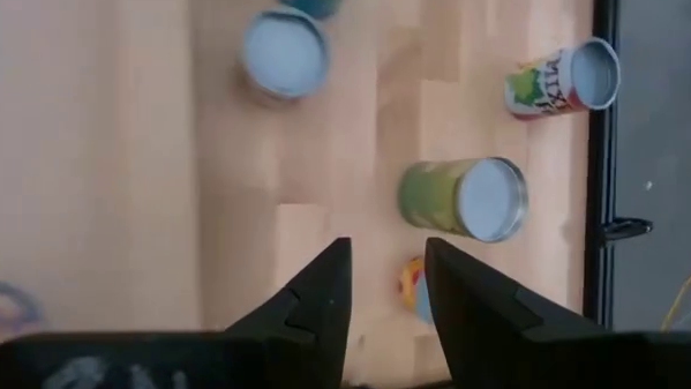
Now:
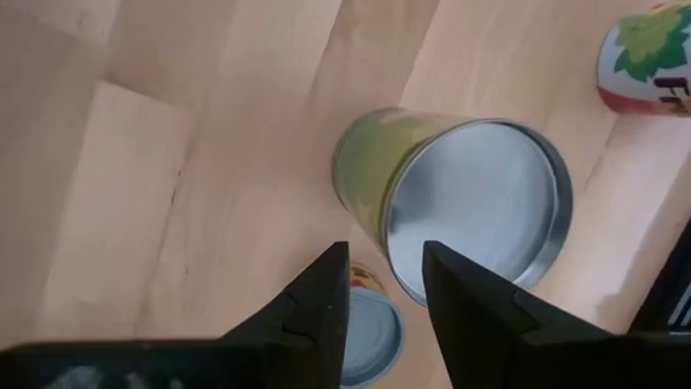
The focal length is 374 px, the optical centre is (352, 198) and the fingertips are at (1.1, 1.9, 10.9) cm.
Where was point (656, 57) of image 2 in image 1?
[531, 94]
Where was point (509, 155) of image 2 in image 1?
[494, 172]
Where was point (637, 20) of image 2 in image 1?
[515, 77]
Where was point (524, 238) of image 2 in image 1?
[508, 209]
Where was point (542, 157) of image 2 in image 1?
[507, 167]
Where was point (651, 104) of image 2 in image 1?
[539, 114]
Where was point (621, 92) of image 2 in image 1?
[523, 112]
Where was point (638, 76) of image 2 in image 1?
[527, 104]
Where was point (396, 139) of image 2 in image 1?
[444, 179]
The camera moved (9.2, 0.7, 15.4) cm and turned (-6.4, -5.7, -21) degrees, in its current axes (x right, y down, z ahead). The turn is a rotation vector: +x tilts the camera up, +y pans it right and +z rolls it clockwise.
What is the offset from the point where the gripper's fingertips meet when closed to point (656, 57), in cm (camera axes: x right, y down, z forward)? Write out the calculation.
In image 1: (531, 94)
Lens distortion: small
With the camera's turn undone = (531, 94) rotated by (6.4, 5.7, 21) degrees = (621, 127)
Parallax in y = 127 − 57 = 70 px
Pixels from centre = 127 − 198 = -71 px
Depth = (focal length × move down − pixels from centre × move ahead) / parallax = (374 × 0.7 − (-71) × 15.4) / 70 = (261.8 − (-1093.4)) / 70 = 1355.2 / 70 = 19.4 cm
Right of the camera ≈ 16.0 cm
Down from the camera ≈ -7.4 cm
Offset = (right, down, depth) − fingertips = (16.0, -7.4, 19.4) − (1.1, 1.9, 10.9) = (14.9, -9.3, 8.5) cm
Between the fingers? no
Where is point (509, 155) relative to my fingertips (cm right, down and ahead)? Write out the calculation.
In image 1: (494, 172)
Lens distortion: small
With the camera's turn undone = (494, 172) rotated by (6.4, 5.7, 21) degrees = (546, 191)
Parallax in x = 546 − 509 = 37 px
Pixels from centre = 546 − 352 = 194 px
Depth = (focal length × move right − pixels from centre × move ahead) / parallax = (374 × 9.2 − 194 × 15.4) / 37 = (3440.8 − 2987.6) / 37 = 453.2 / 37 = 12.2 cm
Right of the camera = (x − centre x) × depth / focal length = (509 − 352) × 12.2 / 374 = 5.1 cm
Down from the camera = (y − centre y) × depth / focal length = (155 − 198) × 12.2 / 374 = -1.4 cm
Offset = (right, down, depth) − fingertips = (5.1, -1.4, 12.2) − (1.1, 1.9, 10.9) = (4.0, -3.3, 1.3) cm
Between the fingers? no
